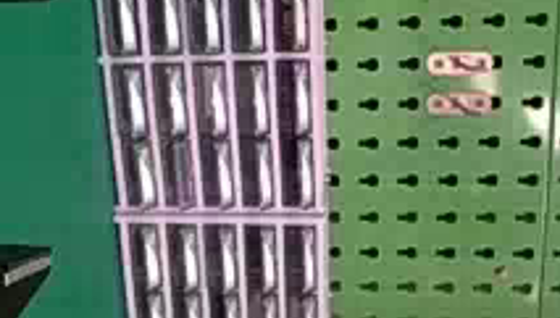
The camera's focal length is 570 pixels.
more remote of point (3, 229) and point (56, 195) = point (56, 195)
range to point (403, 1) (centimetres) = 66.7
point (445, 114)–point (535, 261) distance (centimetres) = 22.8
point (227, 277) ↔ point (3, 229) distance (centimetres) = 24.2
depth at point (535, 261) (centimetres) = 73.1
point (445, 24) / point (403, 1) distance (centimetres) = 5.9
camera-to-point (445, 24) distance (centimetres) = 67.1
point (445, 114) camera range (centimetres) = 69.7
